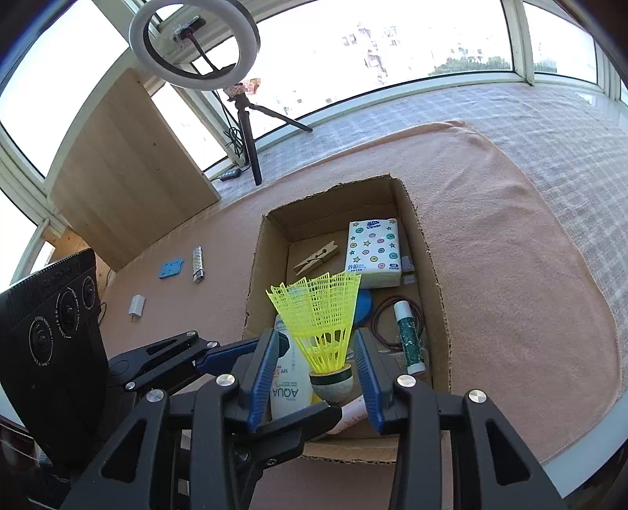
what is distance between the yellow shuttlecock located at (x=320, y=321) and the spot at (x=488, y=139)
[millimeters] ~401 mm
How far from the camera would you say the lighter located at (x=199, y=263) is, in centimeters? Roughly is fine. ~40 cm
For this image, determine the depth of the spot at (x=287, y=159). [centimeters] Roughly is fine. ~48 cm
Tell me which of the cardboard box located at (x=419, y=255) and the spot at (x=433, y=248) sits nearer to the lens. The cardboard box located at (x=419, y=255)
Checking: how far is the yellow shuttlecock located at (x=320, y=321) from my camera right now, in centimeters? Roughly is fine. ~12 cm
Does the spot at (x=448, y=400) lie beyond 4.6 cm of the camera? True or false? True
